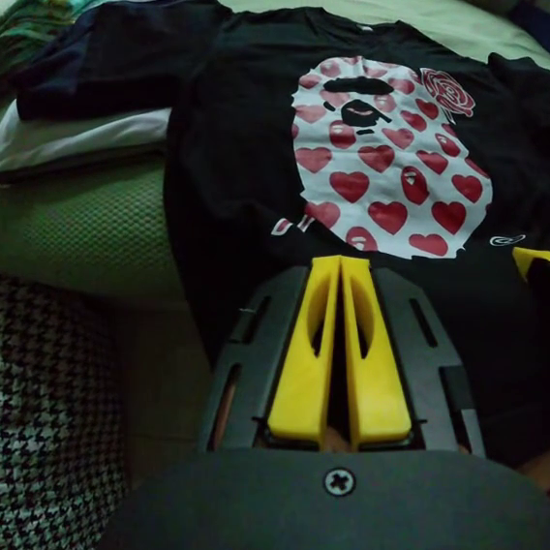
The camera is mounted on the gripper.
[INFO] pixel column 162, row 296 z-depth: 293 millimeters
[INFO] lens-to-pixel column 397, row 504 distance: 39 millimeters
[INFO] Euclidean distance pixel column 370, row 160 to pixel column 162, row 296: 265 millimeters
